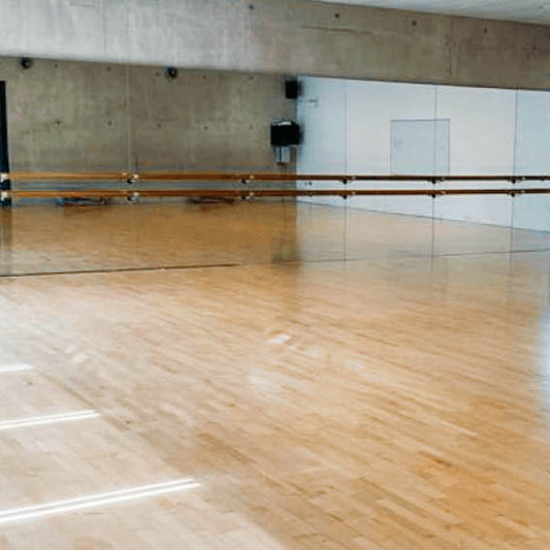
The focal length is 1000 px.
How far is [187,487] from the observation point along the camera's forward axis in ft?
15.1

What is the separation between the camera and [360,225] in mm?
14770

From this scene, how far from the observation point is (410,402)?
20.2 feet

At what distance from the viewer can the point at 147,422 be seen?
5.67 metres

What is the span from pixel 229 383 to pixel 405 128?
974 centimetres

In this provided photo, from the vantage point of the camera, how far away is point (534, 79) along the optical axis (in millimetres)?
15414

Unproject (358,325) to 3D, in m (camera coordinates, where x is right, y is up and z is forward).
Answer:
(0.74, -0.45, 8.85)

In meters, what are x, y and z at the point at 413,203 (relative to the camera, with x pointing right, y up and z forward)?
(2.32, 1.19, 16.72)

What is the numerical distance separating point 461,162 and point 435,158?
486 millimetres

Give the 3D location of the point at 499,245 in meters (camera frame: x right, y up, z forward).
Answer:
(3.63, 0.48, 15.98)

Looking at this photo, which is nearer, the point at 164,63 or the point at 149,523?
the point at 149,523

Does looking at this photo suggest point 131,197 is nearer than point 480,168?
Yes

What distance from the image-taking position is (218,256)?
1308 cm

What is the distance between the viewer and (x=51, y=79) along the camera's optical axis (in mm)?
12346

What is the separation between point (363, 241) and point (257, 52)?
3.34m

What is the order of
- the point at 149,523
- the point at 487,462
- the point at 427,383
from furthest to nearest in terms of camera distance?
the point at 427,383
the point at 487,462
the point at 149,523

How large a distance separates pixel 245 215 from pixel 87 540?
32.9 ft

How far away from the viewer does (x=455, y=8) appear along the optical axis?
13.8 m

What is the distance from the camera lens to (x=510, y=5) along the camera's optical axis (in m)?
13.5

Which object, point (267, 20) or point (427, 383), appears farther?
point (267, 20)

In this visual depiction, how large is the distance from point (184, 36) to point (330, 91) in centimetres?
241

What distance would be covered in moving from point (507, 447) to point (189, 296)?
567 centimetres

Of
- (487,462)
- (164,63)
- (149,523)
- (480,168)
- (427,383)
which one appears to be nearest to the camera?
(149,523)
